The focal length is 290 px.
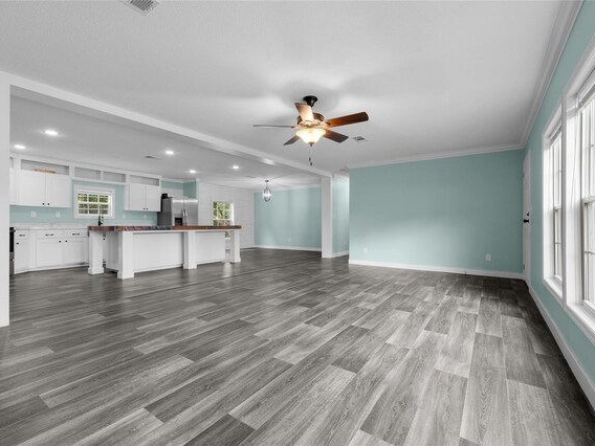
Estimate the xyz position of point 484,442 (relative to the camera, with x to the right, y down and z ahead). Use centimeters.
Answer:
(84, 98, 127)

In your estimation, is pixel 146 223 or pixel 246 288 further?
pixel 146 223

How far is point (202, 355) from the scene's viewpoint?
2113mm

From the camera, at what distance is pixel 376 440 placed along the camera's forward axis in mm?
1284

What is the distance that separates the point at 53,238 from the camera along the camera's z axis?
6.15m

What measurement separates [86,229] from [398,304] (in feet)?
23.1

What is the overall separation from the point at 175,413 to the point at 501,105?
4360 millimetres

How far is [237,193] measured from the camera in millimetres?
10860

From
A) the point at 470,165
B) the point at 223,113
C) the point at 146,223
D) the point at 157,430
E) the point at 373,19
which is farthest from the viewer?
the point at 146,223

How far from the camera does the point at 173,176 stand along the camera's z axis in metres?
8.56

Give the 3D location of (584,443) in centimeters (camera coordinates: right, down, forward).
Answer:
(129, 99, 128)

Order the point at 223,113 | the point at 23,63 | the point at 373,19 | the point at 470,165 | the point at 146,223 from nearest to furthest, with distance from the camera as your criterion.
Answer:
the point at 373,19 → the point at 23,63 → the point at 223,113 → the point at 470,165 → the point at 146,223

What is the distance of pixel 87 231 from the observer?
6702mm

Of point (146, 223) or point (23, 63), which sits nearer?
point (23, 63)

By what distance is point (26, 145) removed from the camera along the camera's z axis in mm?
5261

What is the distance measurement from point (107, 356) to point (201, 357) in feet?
2.30

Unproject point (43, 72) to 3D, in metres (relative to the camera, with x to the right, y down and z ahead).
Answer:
(-2.43, -1.44, 2.74)

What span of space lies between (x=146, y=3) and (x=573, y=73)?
112 inches

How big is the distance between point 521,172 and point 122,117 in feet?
20.7

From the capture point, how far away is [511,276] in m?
5.04

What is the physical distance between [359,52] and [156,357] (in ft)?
9.45

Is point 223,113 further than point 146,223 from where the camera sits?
No

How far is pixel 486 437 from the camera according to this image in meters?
1.31
